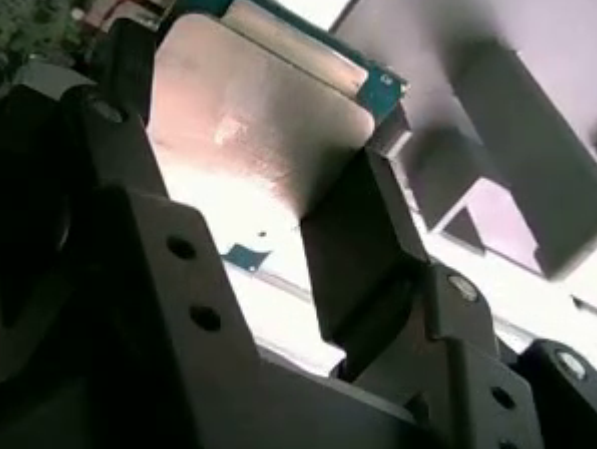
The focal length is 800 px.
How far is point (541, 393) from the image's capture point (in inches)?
4.50

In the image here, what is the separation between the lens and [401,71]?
0.369m

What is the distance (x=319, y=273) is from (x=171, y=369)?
0.084 meters

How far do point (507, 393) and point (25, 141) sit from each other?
0.070 m

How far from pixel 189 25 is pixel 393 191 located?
0.157ft

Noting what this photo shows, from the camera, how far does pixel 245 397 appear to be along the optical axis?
0.237ft

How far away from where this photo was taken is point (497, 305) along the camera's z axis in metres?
0.471

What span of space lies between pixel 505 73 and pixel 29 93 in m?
0.274

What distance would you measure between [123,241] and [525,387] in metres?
0.053

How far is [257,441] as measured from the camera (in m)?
0.068

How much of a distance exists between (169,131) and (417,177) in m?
0.266

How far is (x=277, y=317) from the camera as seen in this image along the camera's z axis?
45.9 cm

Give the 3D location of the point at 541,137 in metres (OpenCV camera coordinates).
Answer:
(0.089, -0.033, 0.309)

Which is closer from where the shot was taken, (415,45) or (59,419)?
(59,419)

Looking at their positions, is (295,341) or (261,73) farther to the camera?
(295,341)

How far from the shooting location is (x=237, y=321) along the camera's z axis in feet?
0.266

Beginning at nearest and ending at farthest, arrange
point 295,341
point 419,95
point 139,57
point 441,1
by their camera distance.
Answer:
point 139,57 → point 441,1 → point 419,95 → point 295,341

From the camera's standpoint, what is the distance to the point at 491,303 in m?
0.469

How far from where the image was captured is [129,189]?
0.089 metres

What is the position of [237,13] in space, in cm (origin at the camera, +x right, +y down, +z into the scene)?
(-1.0, -3.6, 13.3)

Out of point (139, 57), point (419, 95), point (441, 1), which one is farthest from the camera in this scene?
point (419, 95)

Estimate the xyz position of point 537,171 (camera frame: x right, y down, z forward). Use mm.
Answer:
(85, -20, 299)

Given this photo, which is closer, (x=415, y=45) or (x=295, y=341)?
(x=415, y=45)
